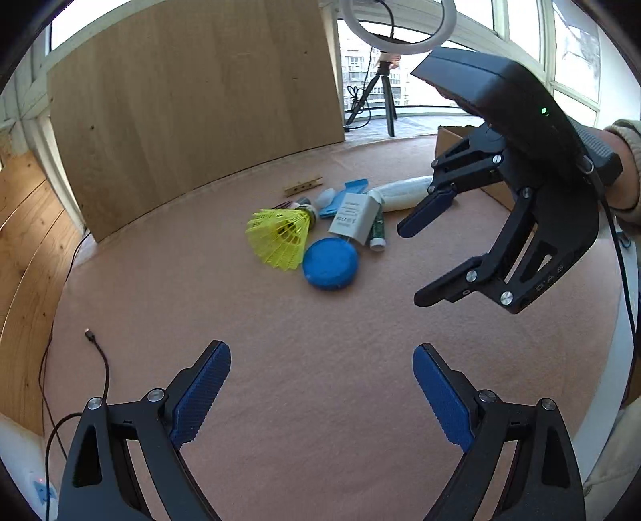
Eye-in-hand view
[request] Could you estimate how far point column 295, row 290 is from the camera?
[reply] 21.6 centimeters
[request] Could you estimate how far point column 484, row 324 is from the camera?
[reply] 17.3 centimeters
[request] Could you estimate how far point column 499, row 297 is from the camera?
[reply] 10.4 centimeters
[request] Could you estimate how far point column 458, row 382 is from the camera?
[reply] 7.5 centimeters
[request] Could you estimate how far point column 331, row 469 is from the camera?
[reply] 12.0 centimeters
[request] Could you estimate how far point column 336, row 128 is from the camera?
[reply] 43.6 centimeters
